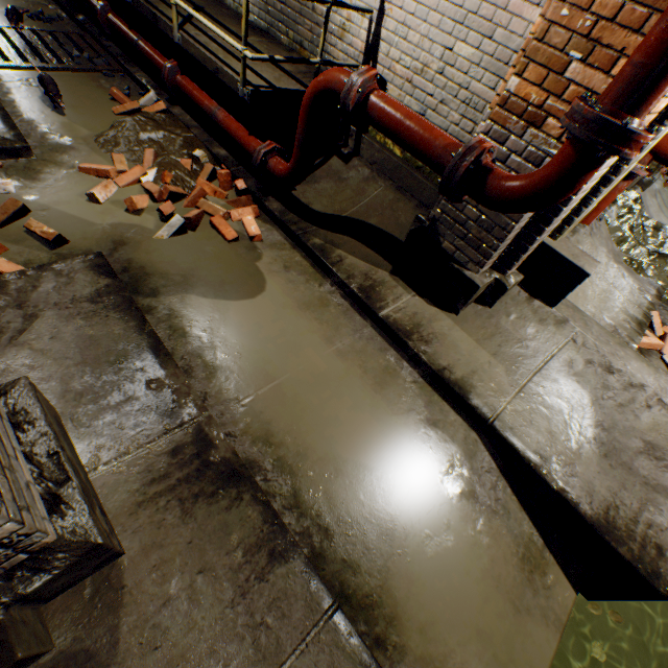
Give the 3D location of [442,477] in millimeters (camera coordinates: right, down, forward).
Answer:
(773, 1027, 2391)

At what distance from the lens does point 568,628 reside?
6.60m

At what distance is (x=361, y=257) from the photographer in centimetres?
346

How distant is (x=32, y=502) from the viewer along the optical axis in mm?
1175

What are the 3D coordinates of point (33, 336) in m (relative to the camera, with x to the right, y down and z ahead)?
(-1.84, 0.02, 2.05)

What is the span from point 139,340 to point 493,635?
116 inches

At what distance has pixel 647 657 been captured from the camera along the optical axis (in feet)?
22.2

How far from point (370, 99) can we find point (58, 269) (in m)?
2.56

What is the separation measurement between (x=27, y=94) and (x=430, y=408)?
5691 millimetres

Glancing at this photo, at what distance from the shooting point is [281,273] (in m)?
3.21

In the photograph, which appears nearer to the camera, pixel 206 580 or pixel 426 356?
pixel 206 580

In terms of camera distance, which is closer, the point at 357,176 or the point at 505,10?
the point at 505,10

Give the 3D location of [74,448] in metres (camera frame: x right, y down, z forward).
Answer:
(-1.33, 0.59, 1.71)

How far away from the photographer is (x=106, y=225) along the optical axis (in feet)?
9.85

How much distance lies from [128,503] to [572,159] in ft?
9.22

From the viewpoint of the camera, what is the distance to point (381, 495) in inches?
86.6

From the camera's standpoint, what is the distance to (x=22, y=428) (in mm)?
1399

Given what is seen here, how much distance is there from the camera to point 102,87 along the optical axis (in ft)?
14.7

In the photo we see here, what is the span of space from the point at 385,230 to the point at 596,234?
116 inches

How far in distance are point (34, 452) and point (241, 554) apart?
104 cm

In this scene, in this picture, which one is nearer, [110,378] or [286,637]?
[286,637]

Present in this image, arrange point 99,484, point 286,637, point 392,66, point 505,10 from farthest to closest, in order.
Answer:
point 392,66
point 505,10
point 99,484
point 286,637

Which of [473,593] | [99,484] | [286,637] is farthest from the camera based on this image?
[473,593]
